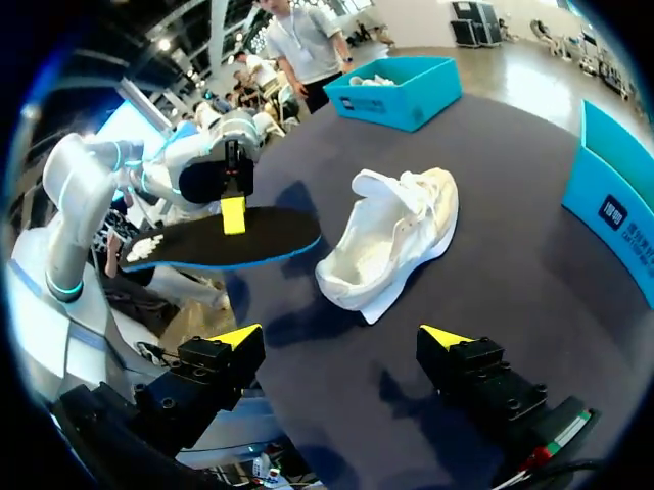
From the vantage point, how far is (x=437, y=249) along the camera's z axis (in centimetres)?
30.4

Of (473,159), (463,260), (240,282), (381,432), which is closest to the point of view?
(381,432)

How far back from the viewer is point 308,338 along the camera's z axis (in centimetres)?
34.5

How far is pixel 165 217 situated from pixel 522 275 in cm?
439.4

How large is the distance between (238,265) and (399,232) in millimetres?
174

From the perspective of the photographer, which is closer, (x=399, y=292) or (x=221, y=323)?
(x=399, y=292)

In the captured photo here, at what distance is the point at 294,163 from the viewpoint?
65.9cm

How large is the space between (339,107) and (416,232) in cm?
63.4

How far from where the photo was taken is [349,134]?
609mm

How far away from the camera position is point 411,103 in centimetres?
42.4

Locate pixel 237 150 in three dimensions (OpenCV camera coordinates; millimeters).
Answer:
(-126, -122, 219)

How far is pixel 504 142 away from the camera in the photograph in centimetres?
34.9

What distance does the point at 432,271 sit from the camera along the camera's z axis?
311 mm

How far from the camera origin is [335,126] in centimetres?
68.5

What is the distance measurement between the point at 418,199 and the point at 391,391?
0.267 metres

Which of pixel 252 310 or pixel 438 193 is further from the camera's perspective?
pixel 252 310

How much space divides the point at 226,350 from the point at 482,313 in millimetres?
307

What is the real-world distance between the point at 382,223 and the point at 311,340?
0.741 feet

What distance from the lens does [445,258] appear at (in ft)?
1.019

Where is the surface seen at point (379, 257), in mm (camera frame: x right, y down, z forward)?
(58, 10, 322)

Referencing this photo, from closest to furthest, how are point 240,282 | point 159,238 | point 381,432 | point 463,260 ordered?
point 159,238
point 381,432
point 463,260
point 240,282

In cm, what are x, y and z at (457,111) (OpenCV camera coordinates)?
(33.7, -40.5, 46.1)

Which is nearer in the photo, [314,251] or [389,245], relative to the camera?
[389,245]
